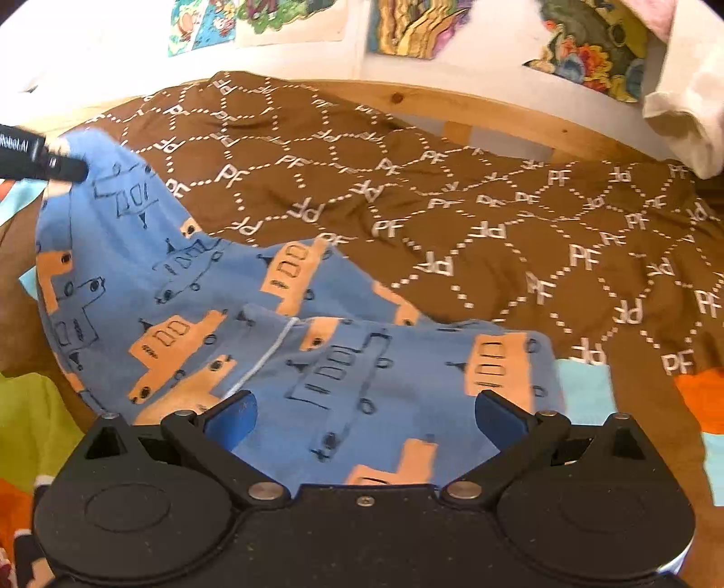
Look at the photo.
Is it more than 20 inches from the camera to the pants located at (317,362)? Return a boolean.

False

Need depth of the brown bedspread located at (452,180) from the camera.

18.0 inches

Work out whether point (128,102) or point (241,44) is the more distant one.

Point (241,44)

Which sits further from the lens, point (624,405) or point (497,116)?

Point (497,116)

